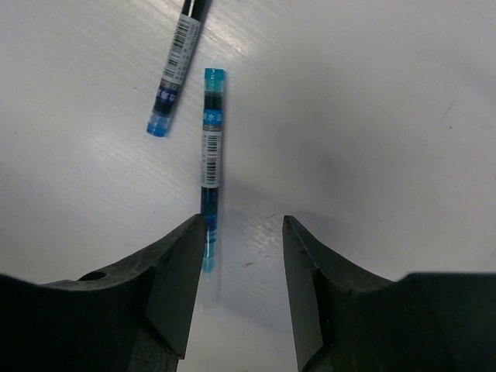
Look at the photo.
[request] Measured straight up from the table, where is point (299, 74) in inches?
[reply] 0.0 inches
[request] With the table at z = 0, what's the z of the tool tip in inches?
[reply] 0.9 inches
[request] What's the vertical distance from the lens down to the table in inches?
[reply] 6.3 inches
